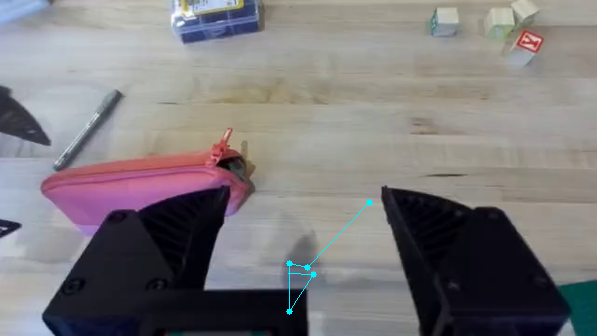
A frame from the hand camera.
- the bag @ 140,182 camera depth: 15.0 inches
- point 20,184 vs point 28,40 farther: point 28,40
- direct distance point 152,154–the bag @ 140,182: 4.5 inches
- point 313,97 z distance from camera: 19.7 inches
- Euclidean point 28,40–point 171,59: 10.0 inches
